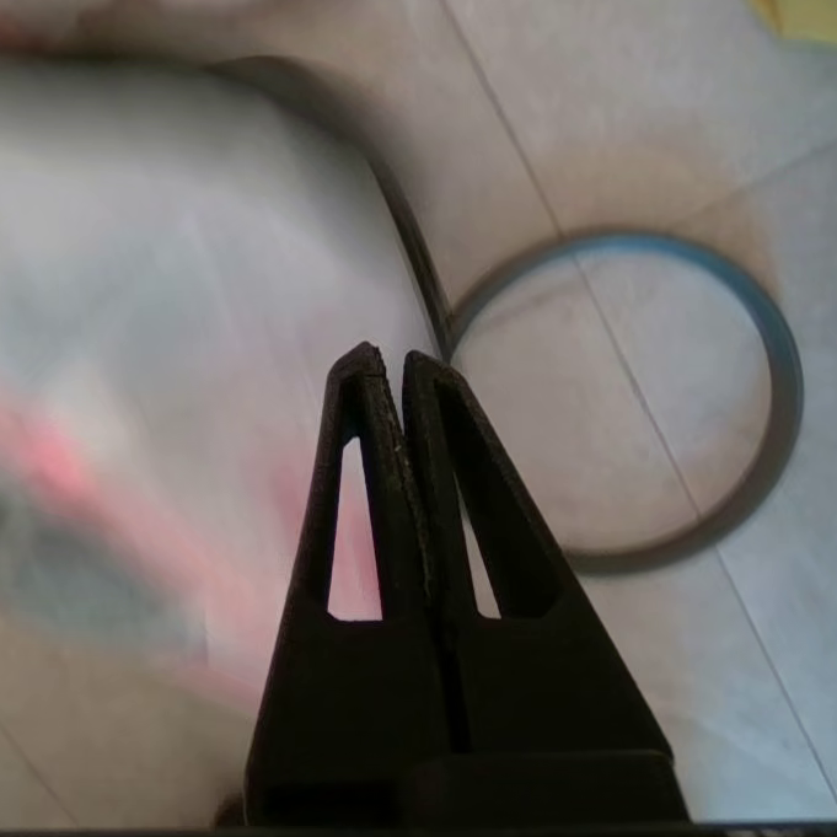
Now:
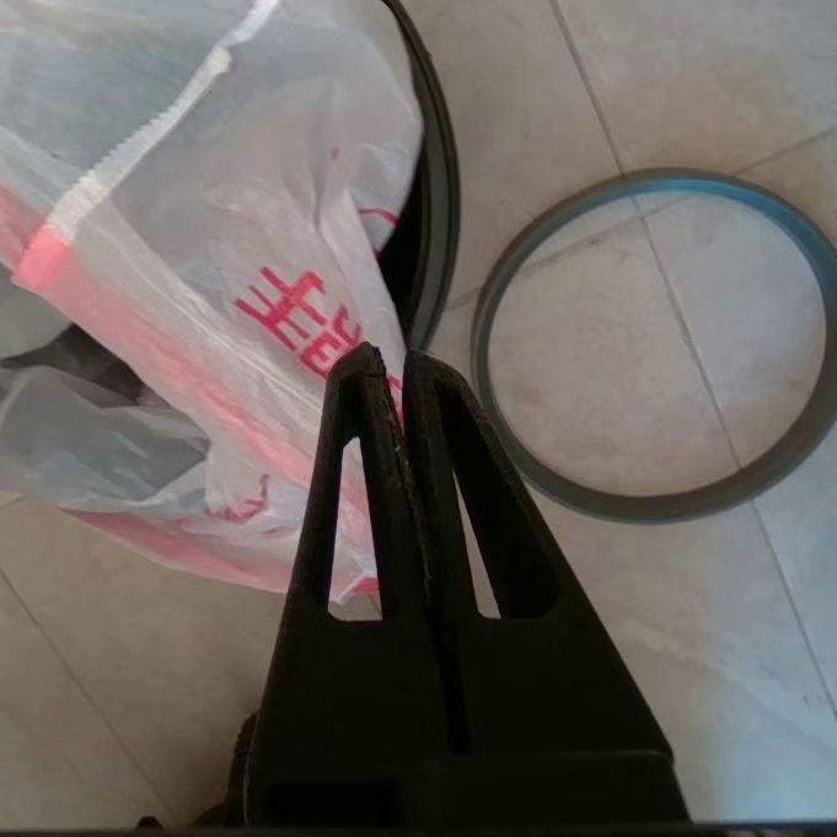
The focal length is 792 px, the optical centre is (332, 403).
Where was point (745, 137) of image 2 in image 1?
[676, 194]
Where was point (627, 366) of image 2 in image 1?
[580, 422]
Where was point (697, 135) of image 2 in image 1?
[629, 195]
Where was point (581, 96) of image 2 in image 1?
[515, 162]
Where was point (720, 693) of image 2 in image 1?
[701, 745]
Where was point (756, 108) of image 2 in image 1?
[684, 166]
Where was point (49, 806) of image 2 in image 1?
out of view
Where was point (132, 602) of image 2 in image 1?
[94, 691]
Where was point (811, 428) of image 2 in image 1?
[765, 473]
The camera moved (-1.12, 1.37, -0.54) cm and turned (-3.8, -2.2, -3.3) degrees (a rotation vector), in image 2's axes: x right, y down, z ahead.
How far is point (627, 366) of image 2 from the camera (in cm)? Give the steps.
Match in image 1: (580, 422)
Lens distortion: small
Corrected for the turn = (580, 422) rotated by (3.8, 2.2, 3.3) degrees = (614, 385)
Shift in y = 385 - 366 = 19 px
Pixels from centre = 385 - 403 = -18 px
Depth = (focal length × move down - pixels from centre × move ahead) / shift = (792 × 1.37 - (-18) × (-0.54)) / 19 = (1085.04 - 9.72) / 19 = 1075.32 / 19 = 56.6 cm
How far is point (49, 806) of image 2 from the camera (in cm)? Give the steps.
Match in image 1: out of view, so can't triangulate
Depth ≈ 82.5 cm
